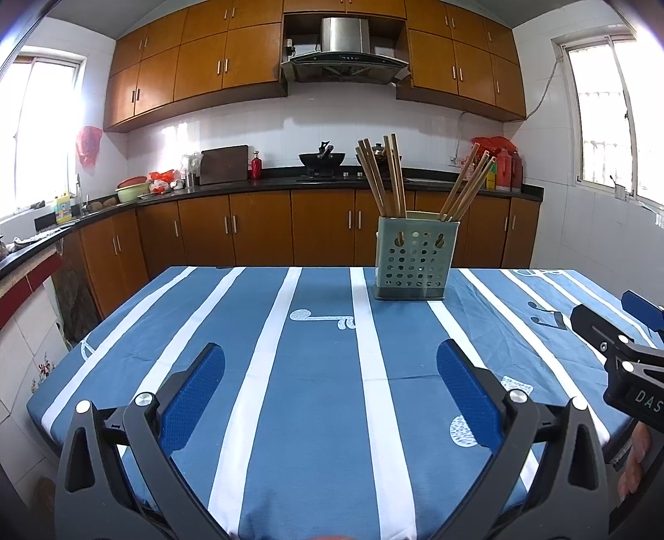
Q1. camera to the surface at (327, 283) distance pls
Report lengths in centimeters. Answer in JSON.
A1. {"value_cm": 49.3}

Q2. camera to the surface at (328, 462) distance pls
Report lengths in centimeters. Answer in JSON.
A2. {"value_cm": 16.8}

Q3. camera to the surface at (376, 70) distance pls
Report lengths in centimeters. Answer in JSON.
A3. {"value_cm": 139.8}

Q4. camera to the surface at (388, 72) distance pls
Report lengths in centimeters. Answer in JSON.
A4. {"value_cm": 141.9}

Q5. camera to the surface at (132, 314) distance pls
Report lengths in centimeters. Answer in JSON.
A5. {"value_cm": 35.2}

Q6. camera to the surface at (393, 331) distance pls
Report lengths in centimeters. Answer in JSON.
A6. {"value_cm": 34.8}

